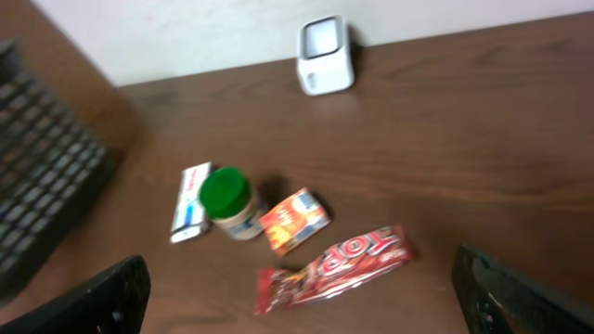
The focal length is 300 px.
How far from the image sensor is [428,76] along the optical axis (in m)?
0.467

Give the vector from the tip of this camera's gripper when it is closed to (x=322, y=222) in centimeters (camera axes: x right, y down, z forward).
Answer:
(3.4, 3.3, 26.9)

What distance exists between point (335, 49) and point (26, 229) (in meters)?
0.601

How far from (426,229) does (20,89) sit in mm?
633

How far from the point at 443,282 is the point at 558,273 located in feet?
0.306

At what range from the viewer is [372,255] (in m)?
0.308

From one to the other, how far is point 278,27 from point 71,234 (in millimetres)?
573

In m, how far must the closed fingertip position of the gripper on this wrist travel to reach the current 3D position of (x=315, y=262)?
0.243

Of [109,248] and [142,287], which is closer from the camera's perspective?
[142,287]

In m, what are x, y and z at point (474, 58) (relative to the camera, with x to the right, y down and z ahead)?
(0.274, -0.162, 0.452)

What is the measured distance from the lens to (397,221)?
13.56 inches

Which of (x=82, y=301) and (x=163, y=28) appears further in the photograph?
(x=163, y=28)

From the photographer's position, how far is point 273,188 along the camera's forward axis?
0.446m

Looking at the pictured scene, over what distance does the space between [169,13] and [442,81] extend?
1.963 ft

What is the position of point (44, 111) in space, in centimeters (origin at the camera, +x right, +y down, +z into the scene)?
(-43.0, -9.3, 51.2)

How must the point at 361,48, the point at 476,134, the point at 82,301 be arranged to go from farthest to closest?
the point at 361,48 → the point at 476,134 → the point at 82,301

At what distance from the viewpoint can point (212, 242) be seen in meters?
0.429

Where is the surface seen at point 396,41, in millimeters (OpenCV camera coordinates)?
(188, -229, 551)

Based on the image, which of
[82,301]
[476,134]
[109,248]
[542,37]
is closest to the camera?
[82,301]

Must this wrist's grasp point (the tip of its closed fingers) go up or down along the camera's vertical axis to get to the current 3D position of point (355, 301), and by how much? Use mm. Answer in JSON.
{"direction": "down", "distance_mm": 105}

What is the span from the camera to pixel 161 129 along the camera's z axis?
686 millimetres

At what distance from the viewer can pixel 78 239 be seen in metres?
0.549

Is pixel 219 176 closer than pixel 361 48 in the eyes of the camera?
Yes

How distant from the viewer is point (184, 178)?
0.502 meters

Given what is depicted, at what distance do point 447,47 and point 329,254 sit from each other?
15.57 inches

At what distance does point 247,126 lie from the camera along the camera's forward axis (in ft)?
1.861

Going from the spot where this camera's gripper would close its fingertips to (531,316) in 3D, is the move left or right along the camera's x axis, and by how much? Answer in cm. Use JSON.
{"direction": "right", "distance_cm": 5.3}
